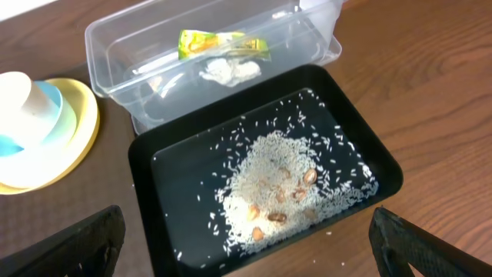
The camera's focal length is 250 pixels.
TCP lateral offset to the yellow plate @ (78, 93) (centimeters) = left by 26
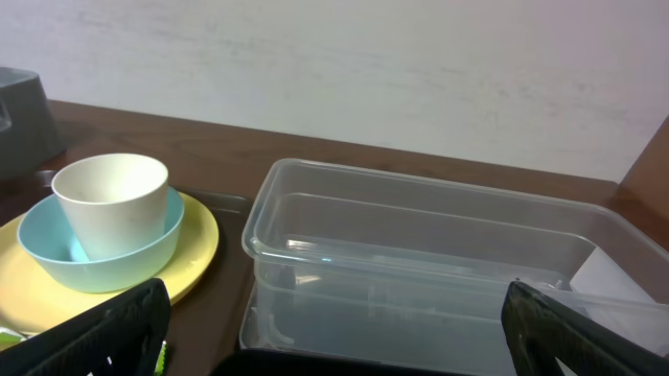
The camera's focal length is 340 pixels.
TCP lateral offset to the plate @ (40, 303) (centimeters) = left by 22
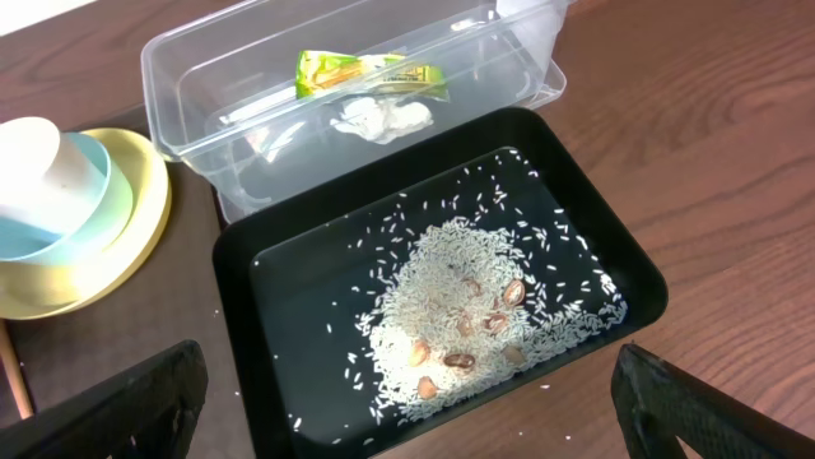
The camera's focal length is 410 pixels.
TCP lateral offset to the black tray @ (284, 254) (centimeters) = left by 10
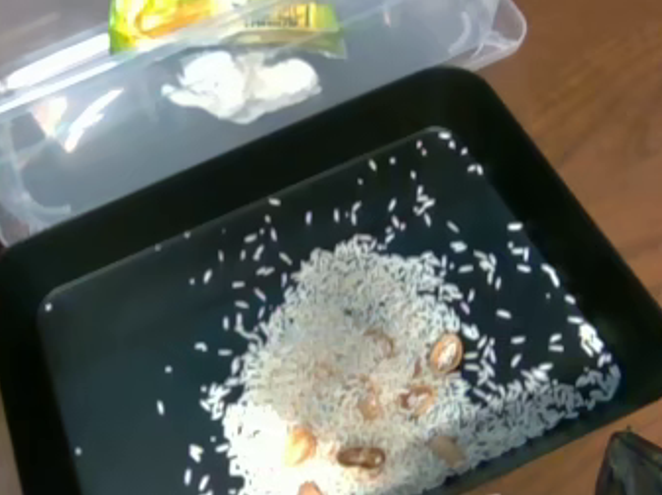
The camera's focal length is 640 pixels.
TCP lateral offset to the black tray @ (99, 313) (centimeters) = left by 9
